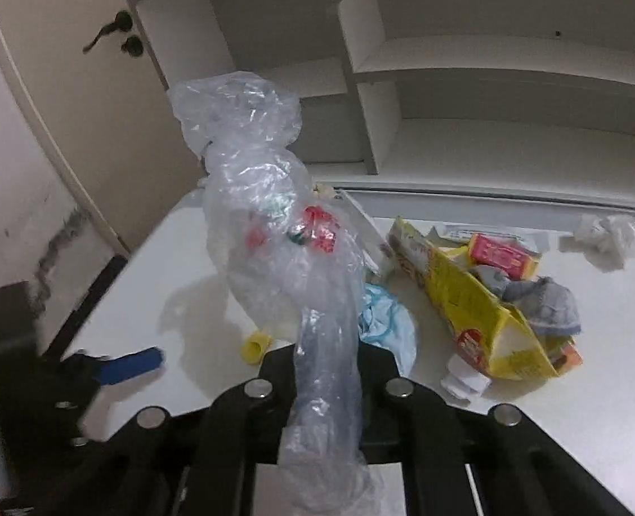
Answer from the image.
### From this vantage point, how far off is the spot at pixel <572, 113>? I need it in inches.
~13 inches.

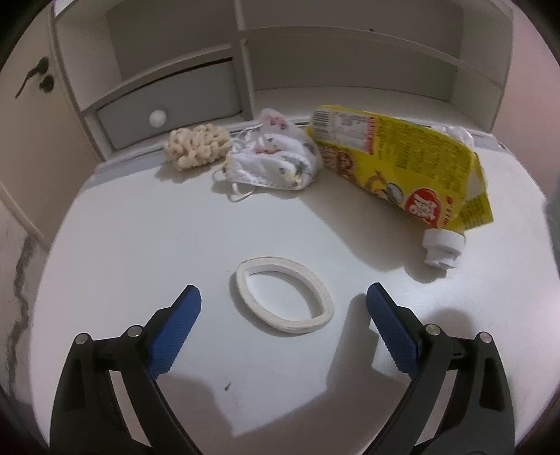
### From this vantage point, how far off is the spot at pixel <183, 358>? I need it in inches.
~4 inches.

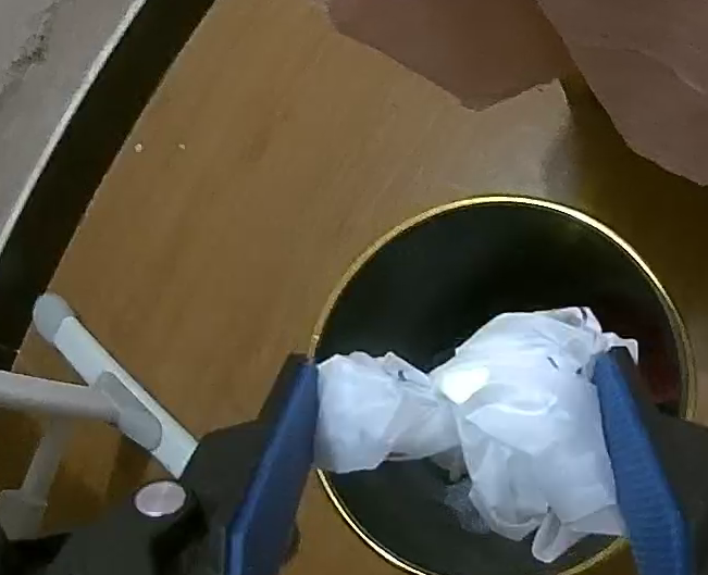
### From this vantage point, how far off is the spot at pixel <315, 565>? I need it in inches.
~25 inches.

